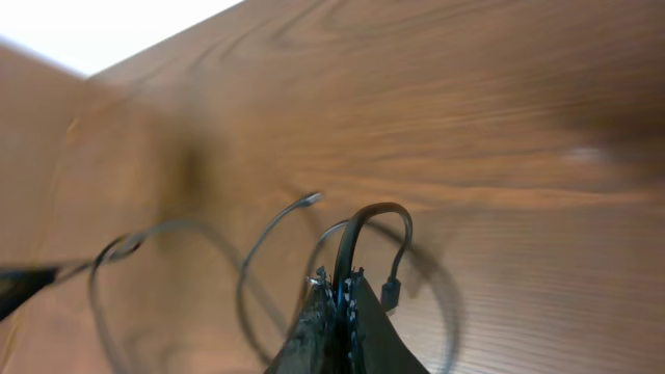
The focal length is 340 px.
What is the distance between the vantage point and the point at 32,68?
2.657 feet

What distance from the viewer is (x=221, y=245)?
0.445m

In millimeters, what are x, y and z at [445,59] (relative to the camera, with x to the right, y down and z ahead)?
(113, -123, 328)

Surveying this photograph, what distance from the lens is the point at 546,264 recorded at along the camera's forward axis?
247 millimetres

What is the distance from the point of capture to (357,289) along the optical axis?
8.6 centimetres

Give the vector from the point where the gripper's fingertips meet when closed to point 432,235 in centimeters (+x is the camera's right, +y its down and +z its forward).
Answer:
(9.1, 0.9, 20.2)

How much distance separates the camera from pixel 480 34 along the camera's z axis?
313mm

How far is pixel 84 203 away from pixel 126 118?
0.203 meters

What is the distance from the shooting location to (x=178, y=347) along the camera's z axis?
449 mm

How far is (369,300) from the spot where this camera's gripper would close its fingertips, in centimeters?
2.0

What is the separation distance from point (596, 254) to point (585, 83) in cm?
13.0

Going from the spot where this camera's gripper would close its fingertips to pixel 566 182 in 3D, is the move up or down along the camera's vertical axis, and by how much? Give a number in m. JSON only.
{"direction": "up", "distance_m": 0.037}

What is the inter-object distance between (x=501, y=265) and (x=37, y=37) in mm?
974

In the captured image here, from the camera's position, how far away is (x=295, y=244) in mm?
379

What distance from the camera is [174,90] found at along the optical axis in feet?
1.986

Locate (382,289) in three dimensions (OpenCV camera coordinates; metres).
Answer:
(0.049, 0.096, 0.311)

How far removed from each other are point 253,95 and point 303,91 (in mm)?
95

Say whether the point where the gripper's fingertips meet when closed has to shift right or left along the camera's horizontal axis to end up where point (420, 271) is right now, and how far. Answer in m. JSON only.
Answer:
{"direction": "right", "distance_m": 0.080}

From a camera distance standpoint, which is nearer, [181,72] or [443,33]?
[443,33]

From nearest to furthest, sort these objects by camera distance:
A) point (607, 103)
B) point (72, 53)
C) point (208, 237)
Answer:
point (607, 103)
point (208, 237)
point (72, 53)

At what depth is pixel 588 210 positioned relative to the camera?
0.240m

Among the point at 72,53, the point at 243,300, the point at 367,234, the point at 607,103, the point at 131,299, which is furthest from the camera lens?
the point at 72,53

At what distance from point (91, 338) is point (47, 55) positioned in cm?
66.6

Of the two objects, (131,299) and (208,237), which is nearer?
(208,237)

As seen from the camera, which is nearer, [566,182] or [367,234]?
[566,182]

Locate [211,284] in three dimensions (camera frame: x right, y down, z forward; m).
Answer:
(-0.154, 0.129, 0.440)

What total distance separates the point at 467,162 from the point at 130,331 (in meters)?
0.542
